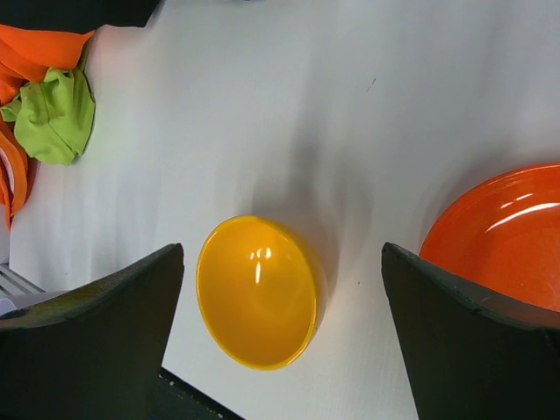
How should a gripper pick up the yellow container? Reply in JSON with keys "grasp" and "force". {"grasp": "pinch the rim or hold opposite sides", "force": "gentle but firm"}
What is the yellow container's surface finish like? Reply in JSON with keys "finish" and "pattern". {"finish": "smooth and glossy", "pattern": "plain"}
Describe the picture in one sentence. Between two dark gripper fingers, a yellow cup or bowl sits on a white surface, with part of an orange-red plate at the right and orange and green fabric at the upper left.
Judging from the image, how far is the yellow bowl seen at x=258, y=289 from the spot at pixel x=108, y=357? I get 8.1 inches.
